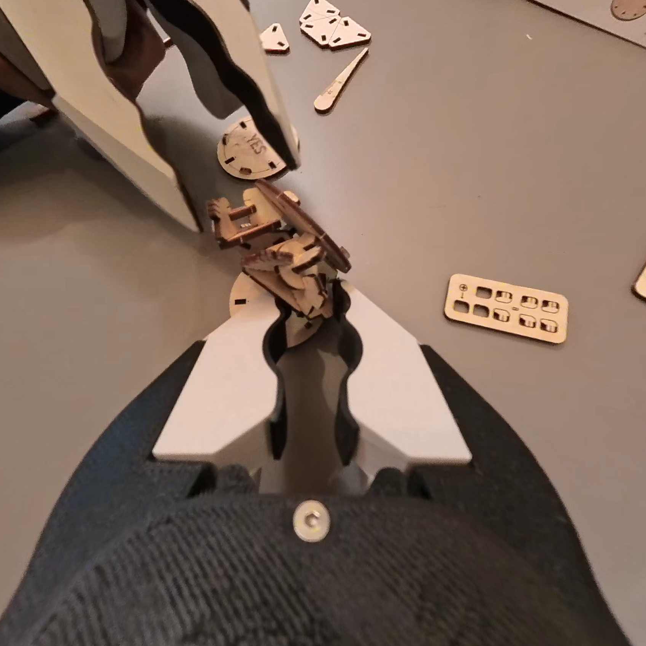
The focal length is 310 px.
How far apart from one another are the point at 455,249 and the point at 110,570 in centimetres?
17.4

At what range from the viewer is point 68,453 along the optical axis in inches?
6.07

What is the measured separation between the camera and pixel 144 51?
0.15 m

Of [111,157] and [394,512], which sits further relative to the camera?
[111,157]

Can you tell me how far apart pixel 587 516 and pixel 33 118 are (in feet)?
1.31

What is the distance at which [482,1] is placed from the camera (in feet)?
0.68

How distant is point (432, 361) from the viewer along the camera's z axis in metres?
0.09

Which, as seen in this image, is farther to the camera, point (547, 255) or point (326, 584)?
point (547, 255)

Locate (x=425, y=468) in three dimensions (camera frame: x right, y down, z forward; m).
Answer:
(0.021, 0.029, 0.064)

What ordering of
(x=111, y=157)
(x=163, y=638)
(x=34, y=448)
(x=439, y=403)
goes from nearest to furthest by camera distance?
(x=163, y=638) < (x=439, y=403) < (x=111, y=157) < (x=34, y=448)

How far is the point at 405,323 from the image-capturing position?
157 millimetres

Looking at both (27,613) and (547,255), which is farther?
(547,255)

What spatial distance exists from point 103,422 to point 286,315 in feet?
0.38

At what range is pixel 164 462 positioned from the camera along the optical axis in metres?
0.06

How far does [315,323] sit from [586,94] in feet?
0.70

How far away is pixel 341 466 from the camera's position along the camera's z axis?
0.14m

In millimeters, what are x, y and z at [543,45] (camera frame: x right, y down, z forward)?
(141, -179, 192)

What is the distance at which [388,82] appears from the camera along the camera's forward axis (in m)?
0.20

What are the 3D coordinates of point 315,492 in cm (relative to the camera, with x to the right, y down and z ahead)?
(-0.3, 7.6, 14.1)

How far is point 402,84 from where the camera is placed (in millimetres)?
195

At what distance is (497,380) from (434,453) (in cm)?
9.9

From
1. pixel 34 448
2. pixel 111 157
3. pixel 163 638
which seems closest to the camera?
pixel 163 638
